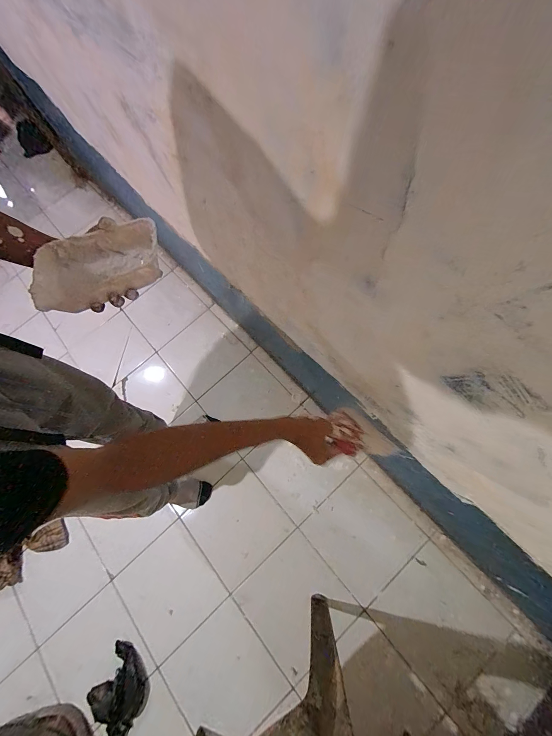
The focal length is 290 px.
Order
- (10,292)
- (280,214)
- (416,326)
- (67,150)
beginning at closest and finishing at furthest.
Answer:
1. (416,326)
2. (280,214)
3. (10,292)
4. (67,150)

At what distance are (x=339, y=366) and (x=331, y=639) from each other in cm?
74.3

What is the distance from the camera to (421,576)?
925 millimetres

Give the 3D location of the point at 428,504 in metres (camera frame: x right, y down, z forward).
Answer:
(0.513, 0.459, 0.961)

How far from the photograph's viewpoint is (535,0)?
0.106 meters

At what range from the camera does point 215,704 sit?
2.850 ft

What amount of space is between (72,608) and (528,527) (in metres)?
1.397

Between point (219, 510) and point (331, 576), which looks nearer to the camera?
point (331, 576)

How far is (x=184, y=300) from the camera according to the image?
4.563 feet

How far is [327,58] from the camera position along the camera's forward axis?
177 mm

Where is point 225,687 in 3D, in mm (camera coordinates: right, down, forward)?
(-155, 982, 880)

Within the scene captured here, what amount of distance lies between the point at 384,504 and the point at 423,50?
111.6cm

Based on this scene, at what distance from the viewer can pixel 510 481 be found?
35.3 cm

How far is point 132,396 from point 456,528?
52.03 inches

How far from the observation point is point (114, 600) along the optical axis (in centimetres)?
101.5

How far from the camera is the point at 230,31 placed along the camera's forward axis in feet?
0.707

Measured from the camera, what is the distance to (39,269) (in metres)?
0.411

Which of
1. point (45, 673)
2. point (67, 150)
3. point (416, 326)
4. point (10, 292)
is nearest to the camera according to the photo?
point (416, 326)

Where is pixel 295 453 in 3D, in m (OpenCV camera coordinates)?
(0.075, 0.331, 1.104)

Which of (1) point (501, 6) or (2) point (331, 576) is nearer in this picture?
(1) point (501, 6)

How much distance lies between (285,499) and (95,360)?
103.9cm

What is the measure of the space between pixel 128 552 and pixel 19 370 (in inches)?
33.48
